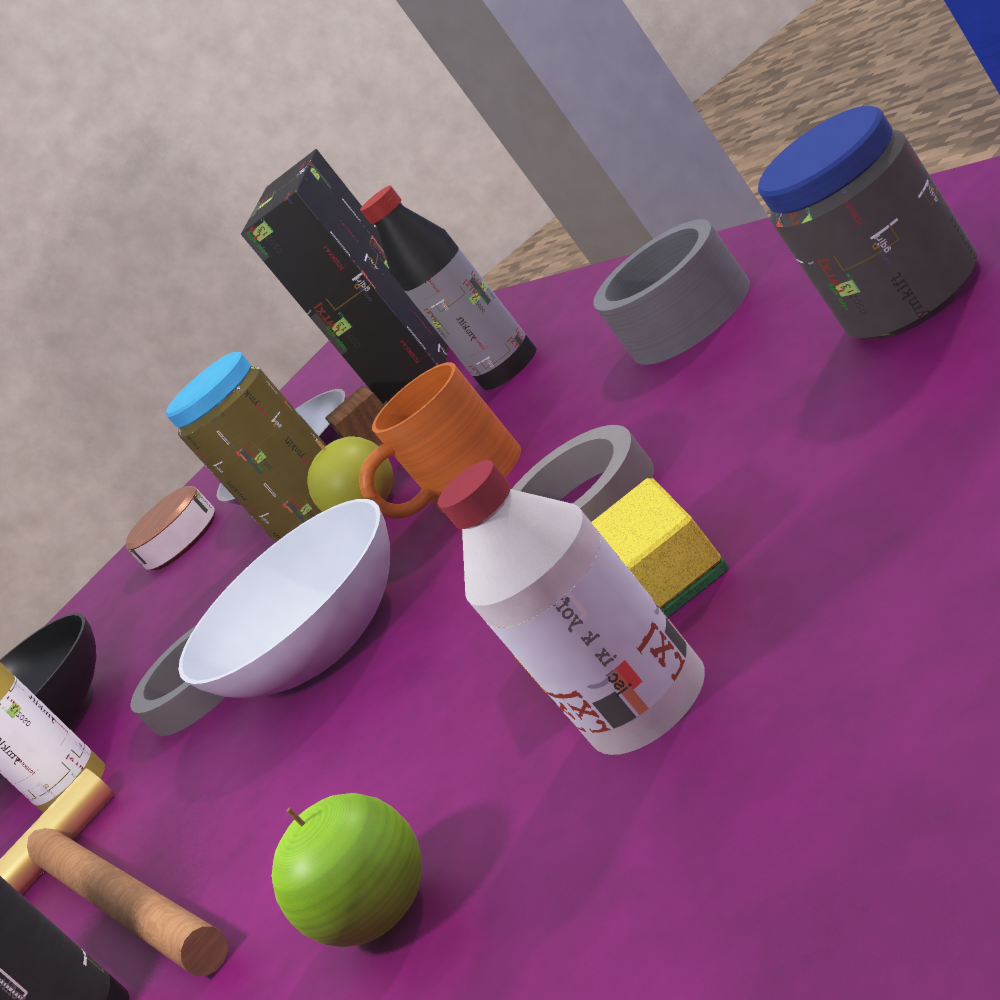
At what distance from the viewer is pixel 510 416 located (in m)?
1.135

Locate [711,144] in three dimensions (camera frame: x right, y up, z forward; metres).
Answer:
(0.350, 0.588, 2.540)

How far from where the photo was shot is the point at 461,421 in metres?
1.029

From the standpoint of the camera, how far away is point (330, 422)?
1.273 m

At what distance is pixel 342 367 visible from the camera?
1.572 meters

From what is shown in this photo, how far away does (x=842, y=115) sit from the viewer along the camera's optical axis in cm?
84.0

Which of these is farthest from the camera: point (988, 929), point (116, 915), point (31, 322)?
point (31, 322)

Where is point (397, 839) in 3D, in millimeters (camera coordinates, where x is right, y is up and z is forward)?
(-46, -151, 685)

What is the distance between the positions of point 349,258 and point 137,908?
2.013 feet

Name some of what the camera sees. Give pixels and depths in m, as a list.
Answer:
- bottle (571, 612): 0.657 m
- box (342, 276): 1.276 m

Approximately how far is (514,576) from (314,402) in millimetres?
789

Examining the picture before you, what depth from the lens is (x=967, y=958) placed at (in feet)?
1.575

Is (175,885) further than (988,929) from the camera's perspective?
Yes

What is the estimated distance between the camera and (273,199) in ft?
4.247

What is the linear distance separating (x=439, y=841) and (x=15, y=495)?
3448 millimetres

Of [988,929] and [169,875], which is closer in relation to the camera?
[988,929]

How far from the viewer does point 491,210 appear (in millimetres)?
4053

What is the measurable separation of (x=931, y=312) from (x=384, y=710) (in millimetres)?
376
